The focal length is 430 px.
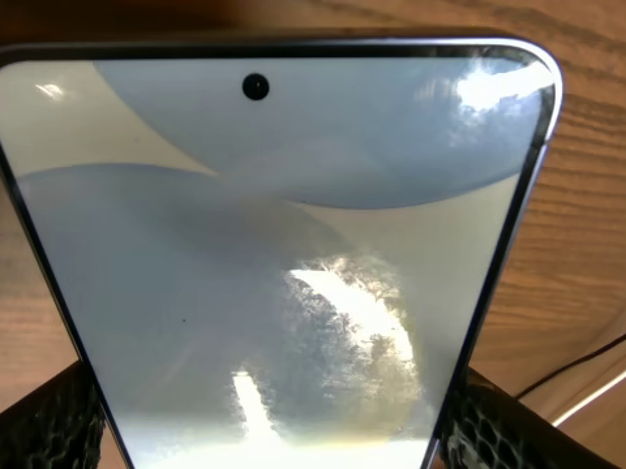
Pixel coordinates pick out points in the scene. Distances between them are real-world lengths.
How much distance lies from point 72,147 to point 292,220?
0.111 ft

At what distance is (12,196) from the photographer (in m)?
0.061

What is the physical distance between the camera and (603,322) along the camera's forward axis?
395 mm

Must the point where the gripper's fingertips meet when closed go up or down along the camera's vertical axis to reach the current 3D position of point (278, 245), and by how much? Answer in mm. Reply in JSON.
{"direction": "up", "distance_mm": 32}

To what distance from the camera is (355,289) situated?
7.4cm

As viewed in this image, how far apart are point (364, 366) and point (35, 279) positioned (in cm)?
9.8

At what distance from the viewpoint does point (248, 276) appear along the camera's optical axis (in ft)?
0.234

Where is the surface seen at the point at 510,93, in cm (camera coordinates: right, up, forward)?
(2.6, 1.9, 5.8)

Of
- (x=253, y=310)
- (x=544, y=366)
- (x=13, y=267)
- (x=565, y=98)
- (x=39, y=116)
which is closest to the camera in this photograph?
(x=39, y=116)

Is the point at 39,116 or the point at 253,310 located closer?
the point at 39,116

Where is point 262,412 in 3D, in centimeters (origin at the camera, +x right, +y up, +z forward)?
(-1.1, -3.8, 9.0)

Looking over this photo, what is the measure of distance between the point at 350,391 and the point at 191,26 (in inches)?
3.47

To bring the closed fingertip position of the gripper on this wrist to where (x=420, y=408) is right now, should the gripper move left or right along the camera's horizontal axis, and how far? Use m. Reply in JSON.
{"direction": "right", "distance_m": 0.031}

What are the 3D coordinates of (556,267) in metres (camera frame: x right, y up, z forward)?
(0.149, -0.021, 0.271)

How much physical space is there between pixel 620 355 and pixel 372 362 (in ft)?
1.829

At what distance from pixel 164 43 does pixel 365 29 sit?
0.076 m

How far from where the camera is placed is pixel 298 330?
0.256ft

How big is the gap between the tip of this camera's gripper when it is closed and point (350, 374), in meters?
0.019

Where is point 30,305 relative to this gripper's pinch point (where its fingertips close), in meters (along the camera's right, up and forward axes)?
(-0.078, 0.012, 0.027)

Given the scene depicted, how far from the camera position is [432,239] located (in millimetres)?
69

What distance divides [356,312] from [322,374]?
1.7 centimetres

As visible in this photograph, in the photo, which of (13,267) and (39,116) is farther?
(13,267)

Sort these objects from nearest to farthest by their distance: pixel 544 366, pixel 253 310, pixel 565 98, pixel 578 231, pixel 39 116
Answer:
pixel 39 116, pixel 253 310, pixel 565 98, pixel 578 231, pixel 544 366

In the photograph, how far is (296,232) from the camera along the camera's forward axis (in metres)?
0.067

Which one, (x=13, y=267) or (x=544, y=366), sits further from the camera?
(x=544, y=366)

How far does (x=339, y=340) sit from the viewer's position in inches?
3.15

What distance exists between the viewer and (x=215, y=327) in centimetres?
7.7
